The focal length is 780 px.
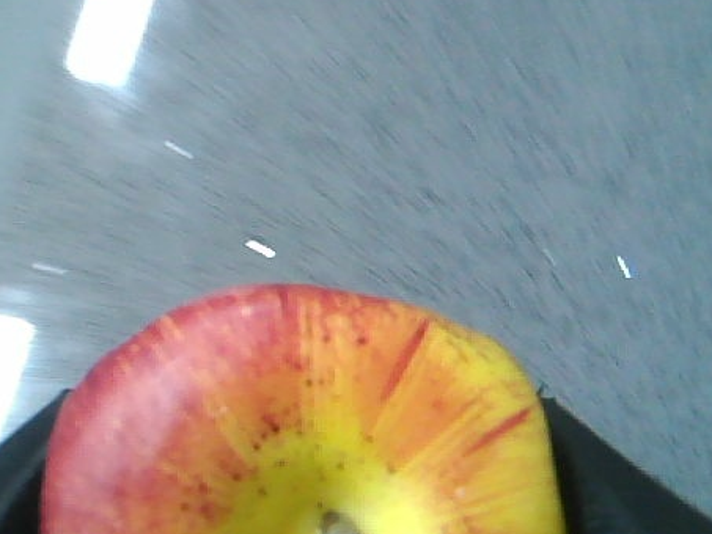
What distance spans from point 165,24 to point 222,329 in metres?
0.344

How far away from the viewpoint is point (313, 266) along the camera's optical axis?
0.346 m

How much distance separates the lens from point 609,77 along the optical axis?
0.396 meters

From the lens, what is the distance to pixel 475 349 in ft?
0.316

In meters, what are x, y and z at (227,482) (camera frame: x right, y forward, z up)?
(-0.014, 0.085, -0.024)

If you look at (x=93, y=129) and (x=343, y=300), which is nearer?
(x=343, y=300)

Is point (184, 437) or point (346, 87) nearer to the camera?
point (184, 437)

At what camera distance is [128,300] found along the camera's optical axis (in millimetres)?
333

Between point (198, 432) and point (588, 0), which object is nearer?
point (198, 432)

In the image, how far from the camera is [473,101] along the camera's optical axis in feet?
1.266

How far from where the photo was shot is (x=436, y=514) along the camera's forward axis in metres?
0.087

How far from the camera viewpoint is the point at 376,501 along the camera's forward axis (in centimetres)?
8.9

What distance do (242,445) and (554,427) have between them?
3.9 cm

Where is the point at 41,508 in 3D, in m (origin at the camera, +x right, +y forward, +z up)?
(-0.035, 0.085, -0.027)

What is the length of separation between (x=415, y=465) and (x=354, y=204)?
0.905 ft

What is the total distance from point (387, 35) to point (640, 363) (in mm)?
201

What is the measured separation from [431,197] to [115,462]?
29.1 centimetres

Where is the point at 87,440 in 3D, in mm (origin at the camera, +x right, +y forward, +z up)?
(-30, 85, -19)

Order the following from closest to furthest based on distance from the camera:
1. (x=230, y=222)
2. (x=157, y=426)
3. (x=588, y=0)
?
(x=157, y=426)
(x=230, y=222)
(x=588, y=0)

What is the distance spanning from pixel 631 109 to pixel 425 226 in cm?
12.3

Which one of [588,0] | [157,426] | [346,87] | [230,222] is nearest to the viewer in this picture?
[157,426]

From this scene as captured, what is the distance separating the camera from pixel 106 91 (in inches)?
14.83

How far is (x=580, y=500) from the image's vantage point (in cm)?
8.8
